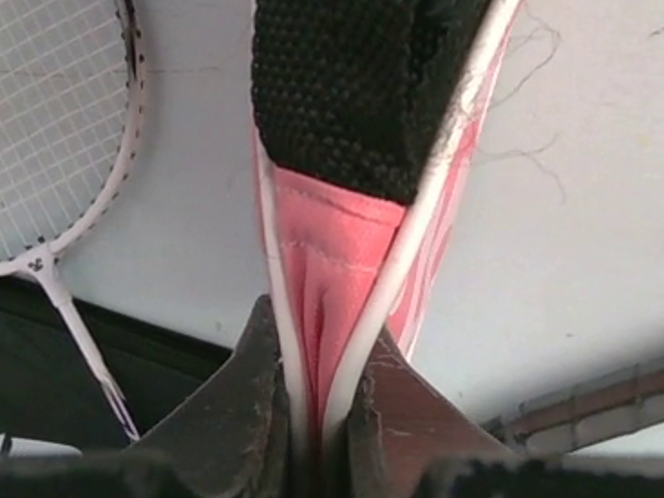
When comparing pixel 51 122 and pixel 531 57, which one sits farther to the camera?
pixel 51 122

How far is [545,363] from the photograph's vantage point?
34.6 centimetres

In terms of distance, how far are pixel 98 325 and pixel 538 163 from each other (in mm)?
224

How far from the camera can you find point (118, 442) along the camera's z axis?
403 millimetres

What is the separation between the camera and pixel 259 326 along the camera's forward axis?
126 millimetres

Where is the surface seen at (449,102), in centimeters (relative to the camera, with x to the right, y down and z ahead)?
(1.3, -1.7, 8.8)

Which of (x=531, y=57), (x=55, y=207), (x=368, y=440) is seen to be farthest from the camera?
(x=55, y=207)

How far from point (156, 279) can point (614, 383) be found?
0.214m

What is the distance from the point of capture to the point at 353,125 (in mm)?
88

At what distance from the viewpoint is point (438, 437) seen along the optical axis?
83mm

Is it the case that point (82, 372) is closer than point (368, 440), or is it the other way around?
point (368, 440)

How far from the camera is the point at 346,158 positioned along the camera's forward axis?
0.090m

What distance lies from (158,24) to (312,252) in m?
0.276

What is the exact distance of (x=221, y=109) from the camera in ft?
1.136

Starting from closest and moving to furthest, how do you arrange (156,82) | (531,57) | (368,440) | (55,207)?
(368,440), (531,57), (156,82), (55,207)

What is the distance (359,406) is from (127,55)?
285 mm

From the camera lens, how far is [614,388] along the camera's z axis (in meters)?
0.331

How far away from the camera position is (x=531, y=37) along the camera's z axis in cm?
30.9

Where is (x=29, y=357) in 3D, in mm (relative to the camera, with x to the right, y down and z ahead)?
(-154, 55, 397)

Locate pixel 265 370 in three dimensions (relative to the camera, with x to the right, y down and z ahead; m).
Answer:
(-0.009, 0.016, 0.105)

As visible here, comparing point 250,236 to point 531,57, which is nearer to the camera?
point 531,57

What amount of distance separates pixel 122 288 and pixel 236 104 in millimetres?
111

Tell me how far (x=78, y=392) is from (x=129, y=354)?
0.038m
